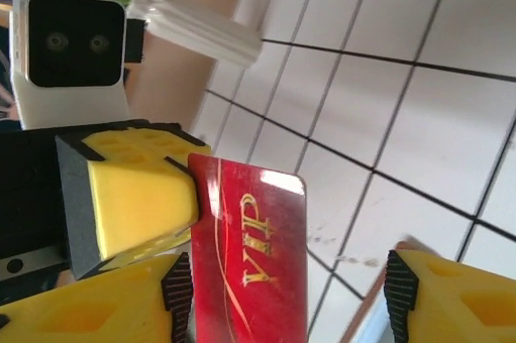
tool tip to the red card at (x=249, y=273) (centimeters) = 2.9
